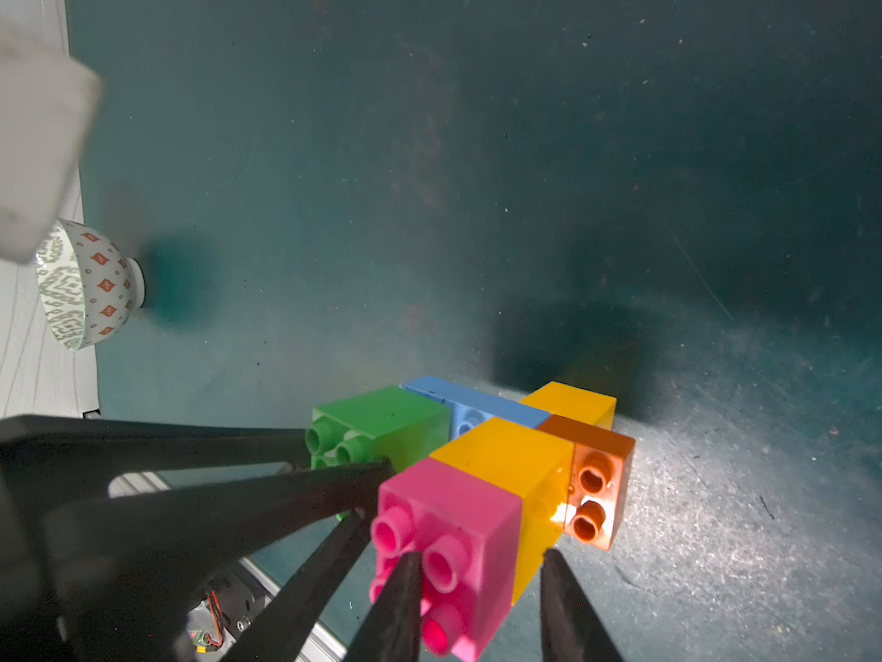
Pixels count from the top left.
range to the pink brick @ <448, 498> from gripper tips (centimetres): 1.8
